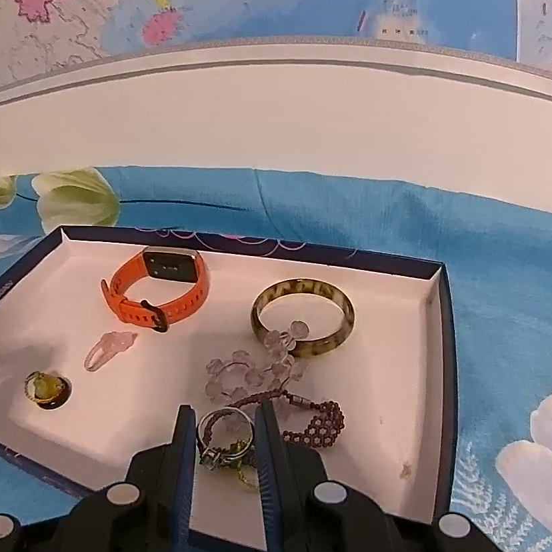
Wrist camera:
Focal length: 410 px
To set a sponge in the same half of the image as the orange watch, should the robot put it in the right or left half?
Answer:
Left.
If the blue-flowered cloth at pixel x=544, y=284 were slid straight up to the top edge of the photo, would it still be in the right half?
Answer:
Yes.
